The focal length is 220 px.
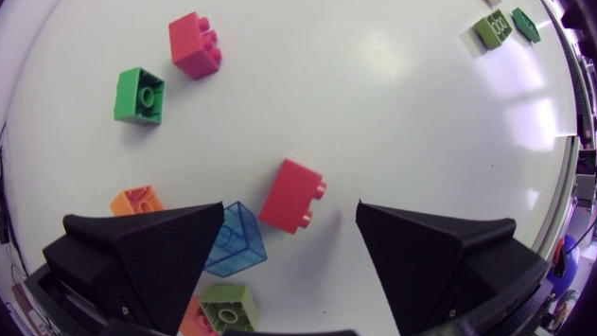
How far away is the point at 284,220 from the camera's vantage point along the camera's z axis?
9.8cm

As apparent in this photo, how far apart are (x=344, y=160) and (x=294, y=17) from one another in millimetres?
103

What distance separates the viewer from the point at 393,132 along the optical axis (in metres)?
0.128

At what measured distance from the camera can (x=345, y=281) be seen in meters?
0.133

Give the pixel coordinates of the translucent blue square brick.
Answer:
[236,238]

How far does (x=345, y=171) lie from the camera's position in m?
0.128

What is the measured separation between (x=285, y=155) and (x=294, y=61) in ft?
0.197

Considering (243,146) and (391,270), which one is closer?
(391,270)

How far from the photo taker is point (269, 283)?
0.432ft

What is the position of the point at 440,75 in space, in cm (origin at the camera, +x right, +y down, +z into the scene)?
(11.0, -6.8, 12.6)

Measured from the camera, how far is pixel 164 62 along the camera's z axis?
0.121m

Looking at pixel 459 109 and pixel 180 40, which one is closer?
pixel 180 40

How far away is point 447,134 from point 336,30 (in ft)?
0.358

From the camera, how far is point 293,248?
130 mm

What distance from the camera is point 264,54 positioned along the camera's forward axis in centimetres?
12.3

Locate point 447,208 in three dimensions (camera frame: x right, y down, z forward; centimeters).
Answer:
(11.3, 3.3, 13.2)

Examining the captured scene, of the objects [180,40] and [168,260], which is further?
[180,40]

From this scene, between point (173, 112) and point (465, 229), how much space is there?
164 millimetres
